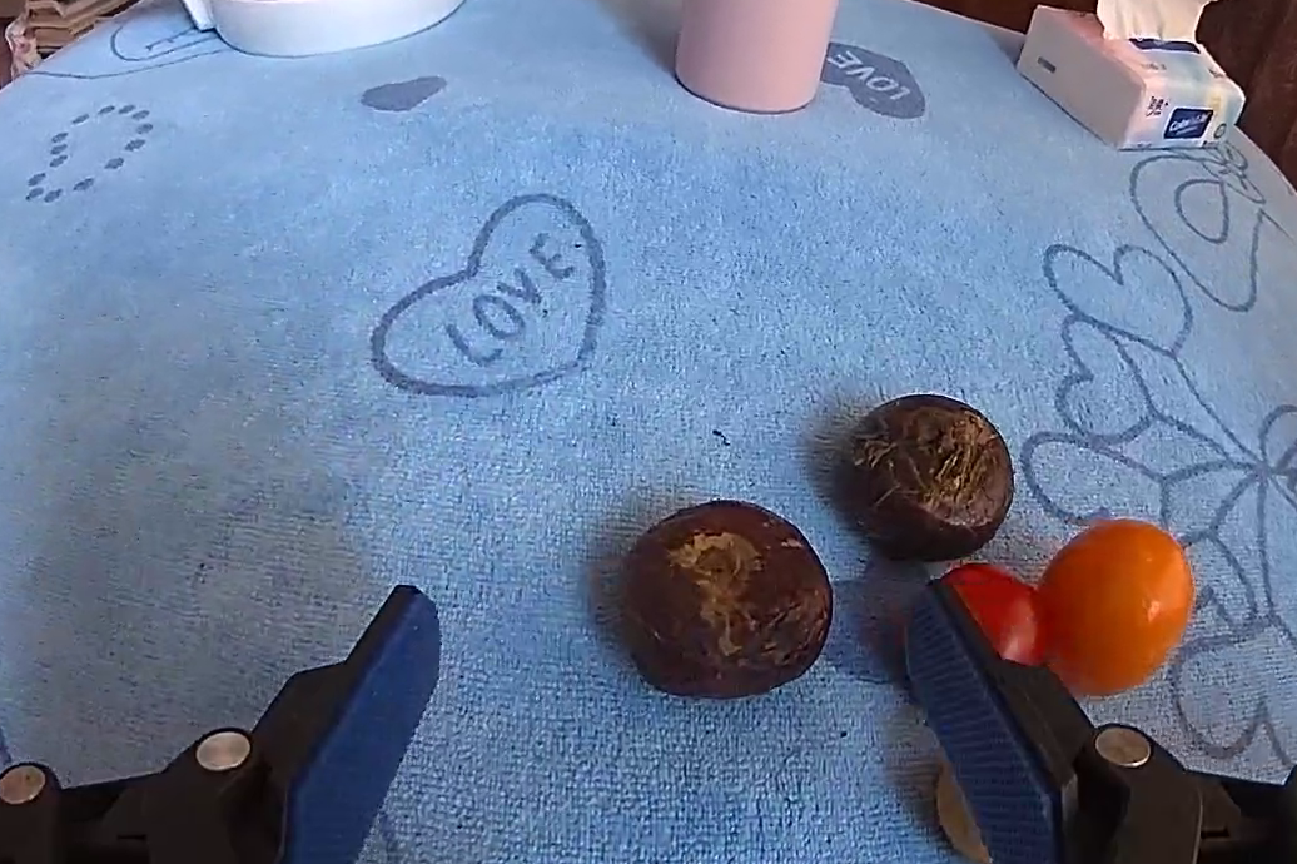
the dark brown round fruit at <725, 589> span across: 3.7 cm.
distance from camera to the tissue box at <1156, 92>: 32.2 cm.
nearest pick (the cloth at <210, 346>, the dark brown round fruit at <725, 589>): The dark brown round fruit.
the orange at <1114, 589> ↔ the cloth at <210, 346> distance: 21.6 cm.
